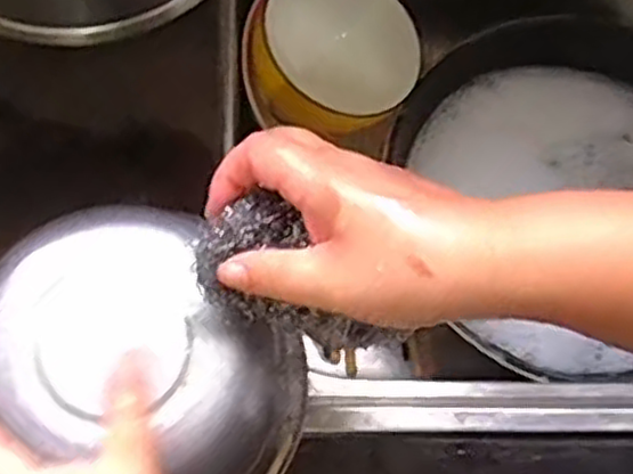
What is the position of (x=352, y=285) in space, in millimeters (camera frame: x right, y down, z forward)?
(13, 18, 317)

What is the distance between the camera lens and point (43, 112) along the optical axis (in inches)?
19.36

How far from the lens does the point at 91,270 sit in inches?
14.78

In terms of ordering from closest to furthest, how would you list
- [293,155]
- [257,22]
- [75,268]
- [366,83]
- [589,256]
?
[589,256] → [293,155] → [75,268] → [257,22] → [366,83]

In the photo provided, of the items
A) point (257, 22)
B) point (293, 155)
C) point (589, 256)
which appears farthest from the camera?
point (257, 22)

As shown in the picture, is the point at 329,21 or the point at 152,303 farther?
the point at 329,21

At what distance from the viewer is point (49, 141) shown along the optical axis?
1.598 feet

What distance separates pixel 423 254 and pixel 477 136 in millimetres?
410

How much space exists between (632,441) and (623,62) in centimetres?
35.9

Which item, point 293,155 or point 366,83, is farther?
point 366,83

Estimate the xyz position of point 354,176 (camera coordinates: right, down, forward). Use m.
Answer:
(0.015, -0.024, 0.334)

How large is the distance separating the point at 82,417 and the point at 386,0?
1.466 feet

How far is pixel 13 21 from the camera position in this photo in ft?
1.613

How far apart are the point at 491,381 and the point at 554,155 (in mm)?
271

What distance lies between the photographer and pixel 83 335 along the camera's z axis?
365mm

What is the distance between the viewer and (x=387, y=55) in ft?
2.260

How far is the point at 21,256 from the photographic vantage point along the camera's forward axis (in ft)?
1.255

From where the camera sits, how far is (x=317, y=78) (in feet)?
2.292

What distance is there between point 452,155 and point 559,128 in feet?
0.312

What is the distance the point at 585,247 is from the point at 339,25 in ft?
1.385

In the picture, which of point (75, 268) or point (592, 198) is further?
point (75, 268)

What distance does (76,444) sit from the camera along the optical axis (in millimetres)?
349

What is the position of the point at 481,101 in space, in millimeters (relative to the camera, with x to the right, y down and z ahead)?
(137, -114, 716)
